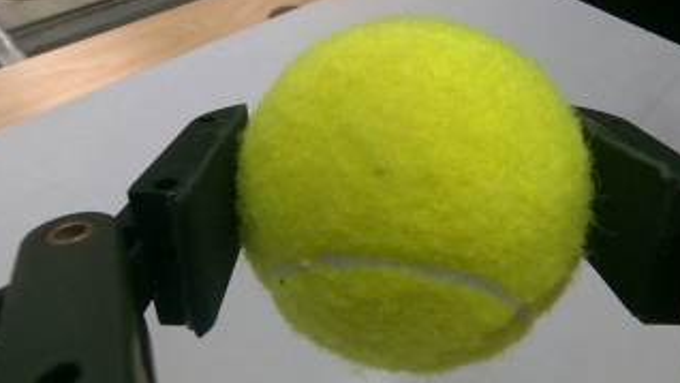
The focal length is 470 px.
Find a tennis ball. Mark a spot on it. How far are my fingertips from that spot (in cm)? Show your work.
Where the fingertips would meet: pixel (394, 157), depth ≈ 10.8 cm
Tennis ball: pixel (415, 182), depth ≈ 5.8 cm
Ahead = object depth - fingertip depth = 5.8 - 10.8 = -5.0 cm
Right of the fingertips ≈ 0.1 cm
Down from the fingertips ≈ 0.5 cm
Distance = √(ahead² + right² + down²) = √((-5.0)² + 0.1² + 0.5²) = 5.0 cm
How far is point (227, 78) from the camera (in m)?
0.354
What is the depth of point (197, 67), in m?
0.359
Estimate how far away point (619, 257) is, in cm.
8.4
